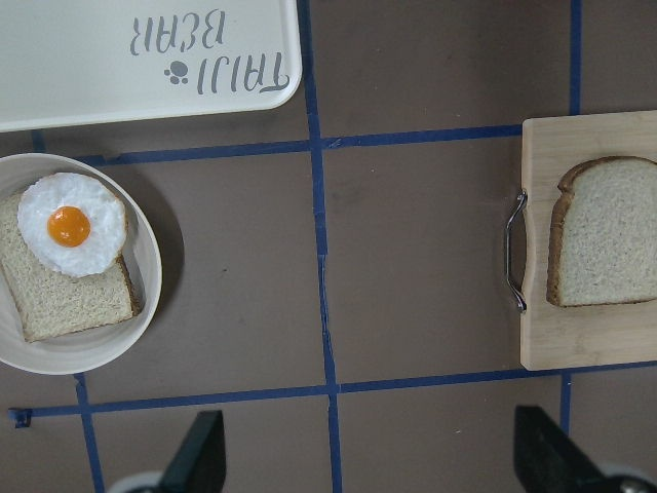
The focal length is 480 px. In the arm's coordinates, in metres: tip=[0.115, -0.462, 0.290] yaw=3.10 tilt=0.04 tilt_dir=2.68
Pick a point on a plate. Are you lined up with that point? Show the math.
Plate: at (65, 354)
Going straight down, the gripper lands at: (333, 269)
Offset right in the picture: about -0.252 m
Offset up in the picture: about -0.071 m
Picture right, in the arm's axes = (cos(yaw), sin(yaw)) = (cos(3.10), sin(3.10)) = (-0.999, 0.042)
Picture up, in the arm's axes = (-sin(yaw), cos(yaw)) = (-0.042, -0.999)
Move = offset right * picture right + offset up * picture up = -0.252 * (-0.999, 0.042) + (-0.071) * (-0.042, -0.999) = (0.255, 0.060) m
New position = tip + move = (0.115, -0.462) + (0.255, 0.060) = (0.370, -0.402) m
Distance to move = sqrt(0.255^2 + 0.060^2) = 0.262 m
Lined up (within 0.02 m)? 0.262 >= 0.02, so no
